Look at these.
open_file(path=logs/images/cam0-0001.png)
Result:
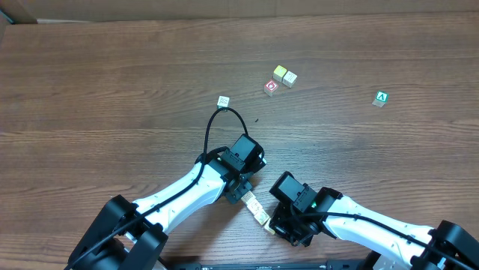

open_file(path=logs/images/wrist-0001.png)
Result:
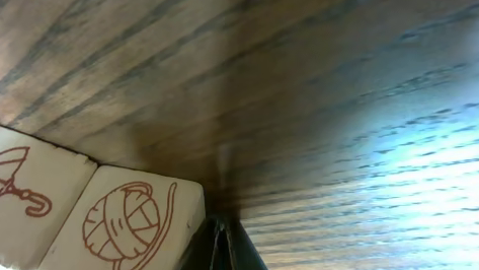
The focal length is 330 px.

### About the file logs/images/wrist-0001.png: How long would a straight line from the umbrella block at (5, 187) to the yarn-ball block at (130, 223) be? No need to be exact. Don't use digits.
thirty-one millimetres

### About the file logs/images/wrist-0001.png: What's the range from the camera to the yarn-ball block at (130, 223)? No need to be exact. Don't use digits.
seventy-seven millimetres

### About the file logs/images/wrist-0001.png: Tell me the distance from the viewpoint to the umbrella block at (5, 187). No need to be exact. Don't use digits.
seventy-five millimetres

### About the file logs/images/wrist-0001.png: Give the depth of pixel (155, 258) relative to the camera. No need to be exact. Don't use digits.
seventy-four millimetres

